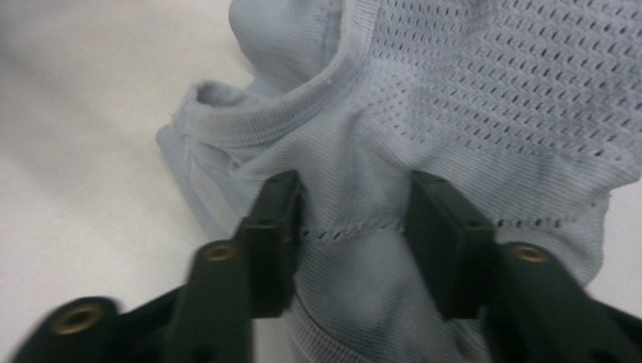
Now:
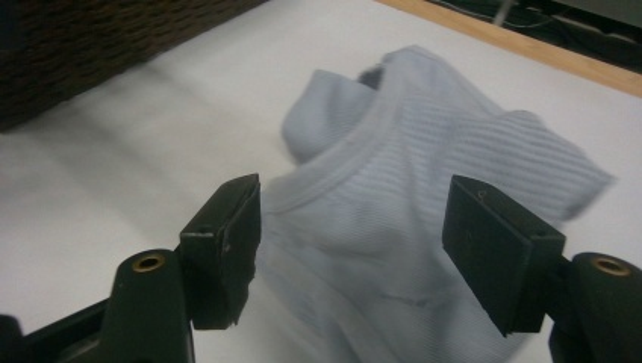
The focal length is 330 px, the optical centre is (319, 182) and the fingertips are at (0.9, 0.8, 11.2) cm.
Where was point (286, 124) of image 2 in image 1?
[235, 8]
